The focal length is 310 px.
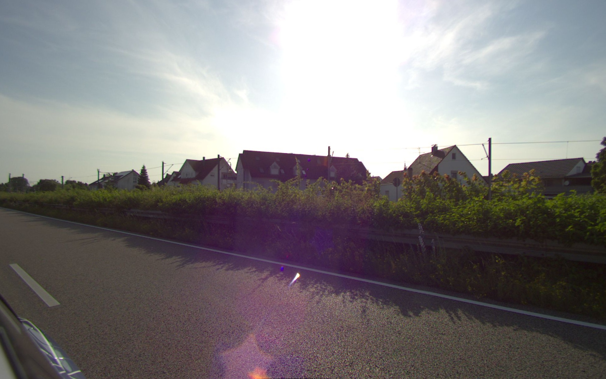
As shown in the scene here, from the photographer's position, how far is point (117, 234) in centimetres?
1192

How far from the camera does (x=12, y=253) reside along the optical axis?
8174 millimetres

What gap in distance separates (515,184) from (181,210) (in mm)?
9624

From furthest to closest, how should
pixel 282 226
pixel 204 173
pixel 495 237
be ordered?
pixel 204 173 → pixel 282 226 → pixel 495 237

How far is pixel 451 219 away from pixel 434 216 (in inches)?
12.9

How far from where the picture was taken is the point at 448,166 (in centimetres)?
4228

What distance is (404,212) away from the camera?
20.4 feet

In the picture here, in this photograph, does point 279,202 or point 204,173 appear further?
point 204,173

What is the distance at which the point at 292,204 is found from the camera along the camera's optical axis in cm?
892

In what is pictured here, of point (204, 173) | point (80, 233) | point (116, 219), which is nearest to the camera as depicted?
point (80, 233)

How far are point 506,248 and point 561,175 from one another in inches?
2600

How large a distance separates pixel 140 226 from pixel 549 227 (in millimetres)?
12413

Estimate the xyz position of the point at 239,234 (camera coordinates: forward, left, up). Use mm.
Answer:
(9166, 1724, -1294)

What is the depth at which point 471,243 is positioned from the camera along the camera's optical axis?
16.9ft

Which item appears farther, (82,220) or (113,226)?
(82,220)

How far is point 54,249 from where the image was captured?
8770 mm

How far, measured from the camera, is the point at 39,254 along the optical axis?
8.12 metres

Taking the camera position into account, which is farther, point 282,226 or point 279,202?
point 279,202

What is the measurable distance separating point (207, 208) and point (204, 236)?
0.86m

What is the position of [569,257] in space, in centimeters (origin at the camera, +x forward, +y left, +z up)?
(436, -376, -93)

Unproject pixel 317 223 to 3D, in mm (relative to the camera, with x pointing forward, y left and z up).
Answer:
(7102, -436, -766)

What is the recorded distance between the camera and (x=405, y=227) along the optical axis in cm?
583

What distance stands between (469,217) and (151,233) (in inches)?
400
